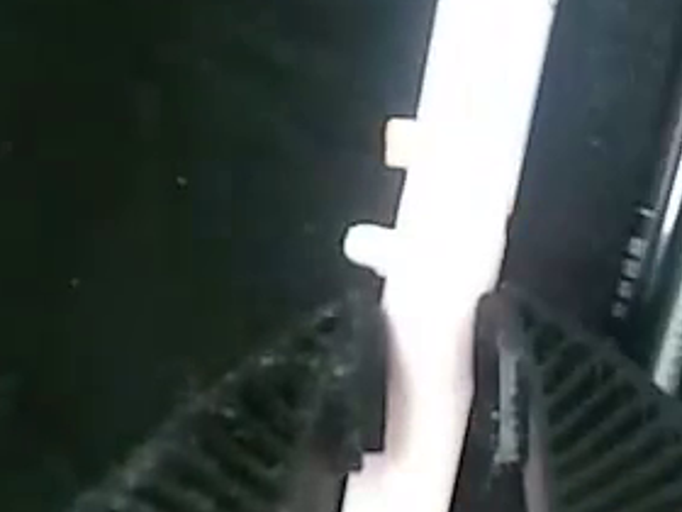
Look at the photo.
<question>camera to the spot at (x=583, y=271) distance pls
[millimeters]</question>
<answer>around 126 mm</answer>
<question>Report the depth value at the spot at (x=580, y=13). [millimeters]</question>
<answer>around 116 mm</answer>
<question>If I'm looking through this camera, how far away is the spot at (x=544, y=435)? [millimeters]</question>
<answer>around 104 mm</answer>
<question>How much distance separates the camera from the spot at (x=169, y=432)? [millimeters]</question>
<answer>around 108 mm</answer>
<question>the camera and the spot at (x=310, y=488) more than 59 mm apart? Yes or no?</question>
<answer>yes</answer>
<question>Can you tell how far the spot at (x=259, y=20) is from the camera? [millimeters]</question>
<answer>around 120 mm</answer>
